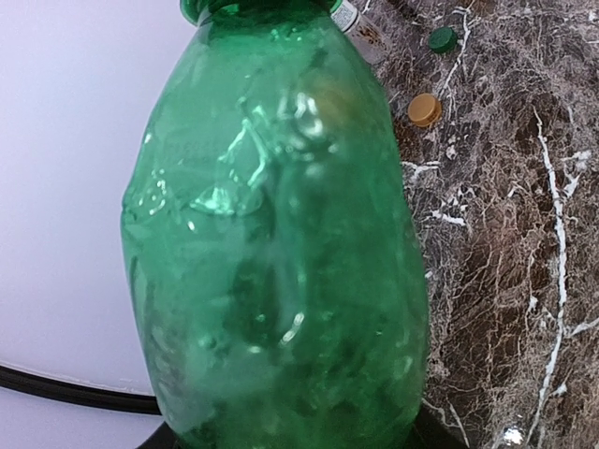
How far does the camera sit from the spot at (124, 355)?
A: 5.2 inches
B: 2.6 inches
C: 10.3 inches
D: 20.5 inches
D
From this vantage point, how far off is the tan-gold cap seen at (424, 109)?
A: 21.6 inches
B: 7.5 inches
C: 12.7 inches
C
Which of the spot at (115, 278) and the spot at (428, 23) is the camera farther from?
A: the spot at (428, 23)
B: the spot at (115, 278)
B
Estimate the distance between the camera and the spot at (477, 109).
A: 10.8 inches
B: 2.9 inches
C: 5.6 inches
A
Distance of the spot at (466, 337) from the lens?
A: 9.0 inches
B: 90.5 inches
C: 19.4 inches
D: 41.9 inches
A
